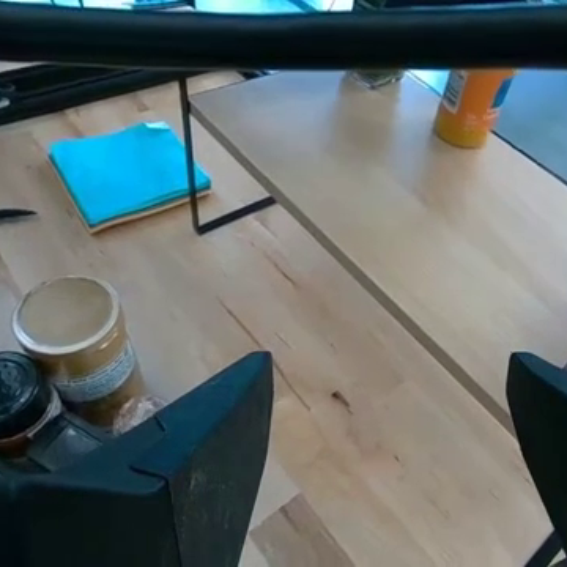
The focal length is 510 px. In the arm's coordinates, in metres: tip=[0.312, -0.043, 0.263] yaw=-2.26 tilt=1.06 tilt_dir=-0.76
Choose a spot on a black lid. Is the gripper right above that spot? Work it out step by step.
Black lid: at (0, 394)
Where the gripper would land: below the picture
Offset right in the picture ≈ -0.174 m
Offset up in the picture ≈ 0.073 m
Picture right, in the arm's axes = (cos(yaw), sin(yaw)) = (cos(-2.26), sin(-2.26)) = (-0.636, -0.772)
Picture up, in the arm's axes = (-sin(yaw), cos(yaw)) = (0.772, -0.636)
Move = offset right * picture right + offset up * picture up = -0.174 * (-0.636, -0.772) + 0.073 * (0.772, -0.636) = (0.167, 0.088) m
Goal = tip + move = (0.312, -0.043) + (0.167, 0.088) = (0.479, 0.045) m
Length of the move = sqrt(0.167^2 + 0.088^2) = 0.189 m
Lined up (within 0.02 m)? 0.189 >= 0.02, so no
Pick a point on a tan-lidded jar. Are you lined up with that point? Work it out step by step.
Tan-lidded jar: at (71, 333)
Where the gripper would land: below the picture
Offset right in the picture ≈ -0.150 m
Offset up in the picture ≈ 0.112 m
Picture right, in the arm's axes = (cos(yaw), sin(yaw)) = (cos(-2.26), sin(-2.26)) = (-0.636, -0.772)
Picture up, in the arm's axes = (-sin(yaw), cos(yaw)) = (0.772, -0.636)
Move = offset right * picture right + offset up * picture up = -0.150 * (-0.636, -0.772) + 0.112 * (0.772, -0.636) = (0.182, 0.045) m
Goal = tip + move = (0.312, -0.043) + (0.182, 0.045) = (0.494, 0.002) m
Length of the move = sqrt(0.182^2 + 0.045^2) = 0.187 m
Lined up (within 0.02 m)? 0.187 >= 0.02, so no
